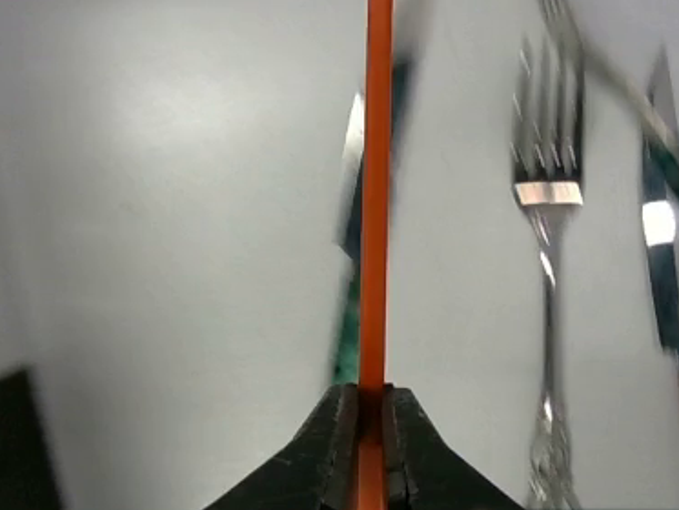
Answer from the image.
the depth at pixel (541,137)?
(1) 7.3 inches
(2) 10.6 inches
2
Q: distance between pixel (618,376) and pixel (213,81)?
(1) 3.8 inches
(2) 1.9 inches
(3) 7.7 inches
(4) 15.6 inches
3
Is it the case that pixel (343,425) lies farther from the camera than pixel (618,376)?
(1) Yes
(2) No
2
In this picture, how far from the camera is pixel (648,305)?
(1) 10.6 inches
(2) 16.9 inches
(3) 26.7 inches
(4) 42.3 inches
1
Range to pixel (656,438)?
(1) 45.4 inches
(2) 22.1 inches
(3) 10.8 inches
3
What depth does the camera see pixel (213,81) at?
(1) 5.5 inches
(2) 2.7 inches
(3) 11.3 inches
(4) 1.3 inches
3
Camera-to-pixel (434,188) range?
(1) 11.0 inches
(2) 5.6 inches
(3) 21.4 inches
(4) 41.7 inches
1
